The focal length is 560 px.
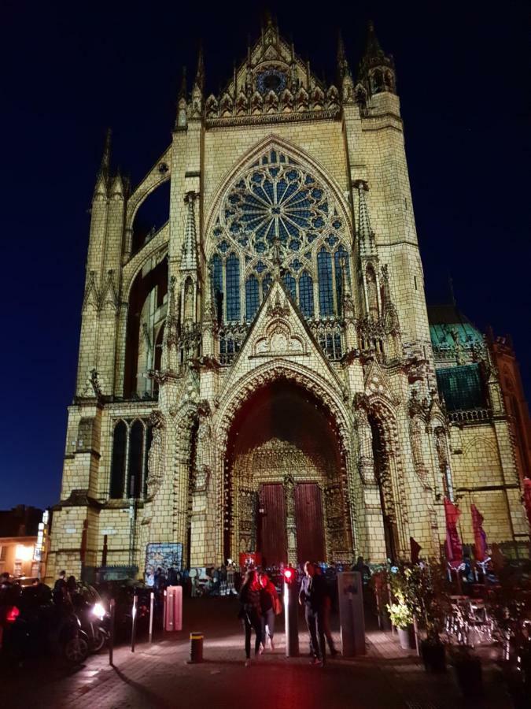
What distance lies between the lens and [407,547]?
21.8m

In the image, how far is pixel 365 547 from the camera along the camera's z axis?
21172 millimetres

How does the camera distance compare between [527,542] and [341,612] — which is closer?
[341,612]

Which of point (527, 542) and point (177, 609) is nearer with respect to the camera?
point (177, 609)

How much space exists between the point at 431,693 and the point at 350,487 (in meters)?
15.3

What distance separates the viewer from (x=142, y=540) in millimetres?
23172

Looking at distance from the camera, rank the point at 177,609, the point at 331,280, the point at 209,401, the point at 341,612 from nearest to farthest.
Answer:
the point at 341,612, the point at 177,609, the point at 209,401, the point at 331,280

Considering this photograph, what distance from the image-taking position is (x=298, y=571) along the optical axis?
21.8 meters

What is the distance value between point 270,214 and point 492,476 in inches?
670

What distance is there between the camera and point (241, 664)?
31.3ft

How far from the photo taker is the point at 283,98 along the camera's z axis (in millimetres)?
31750

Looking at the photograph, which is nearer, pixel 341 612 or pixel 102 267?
pixel 341 612

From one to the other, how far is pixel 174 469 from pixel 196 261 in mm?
9734

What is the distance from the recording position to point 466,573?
68.1ft

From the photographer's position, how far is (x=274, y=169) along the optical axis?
30.8 metres

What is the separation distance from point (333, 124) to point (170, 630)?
26.4 meters

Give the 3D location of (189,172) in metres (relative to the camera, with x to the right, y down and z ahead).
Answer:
(-3.95, -9.38, 29.12)

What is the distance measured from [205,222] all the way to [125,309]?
240 inches

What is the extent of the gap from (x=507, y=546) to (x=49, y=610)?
19.8 m

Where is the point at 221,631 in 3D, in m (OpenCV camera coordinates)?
(-1.09, 6.84, 13.93)

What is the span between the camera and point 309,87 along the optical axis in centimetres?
3184

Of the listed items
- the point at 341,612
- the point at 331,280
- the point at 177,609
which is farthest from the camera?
the point at 331,280

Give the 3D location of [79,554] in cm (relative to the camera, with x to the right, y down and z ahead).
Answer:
(-775, 836, 2350)
